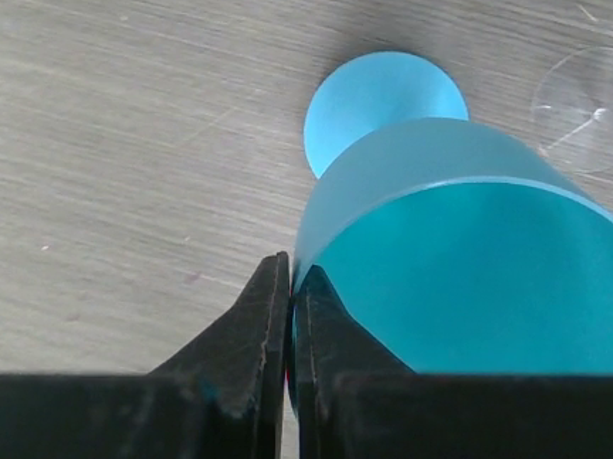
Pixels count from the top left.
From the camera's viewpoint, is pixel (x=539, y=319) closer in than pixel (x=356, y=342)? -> no
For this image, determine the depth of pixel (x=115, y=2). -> ~279 mm
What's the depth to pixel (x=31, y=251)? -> ~326 mm
